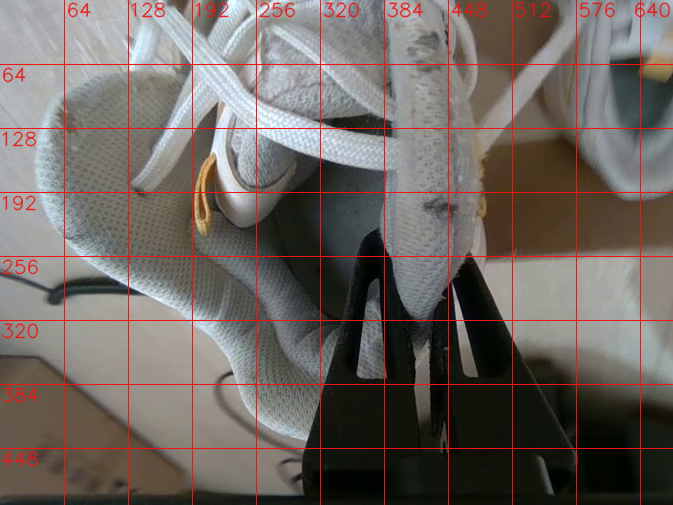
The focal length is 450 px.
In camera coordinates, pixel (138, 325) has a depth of 28.1 in.
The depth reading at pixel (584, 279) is 16.0 in.
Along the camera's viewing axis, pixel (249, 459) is 39.8 in out.
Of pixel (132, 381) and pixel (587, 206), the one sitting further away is pixel (132, 381).
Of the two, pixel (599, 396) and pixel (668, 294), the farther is pixel (599, 396).
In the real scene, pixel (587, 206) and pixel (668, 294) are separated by 9.0 in, point to point.
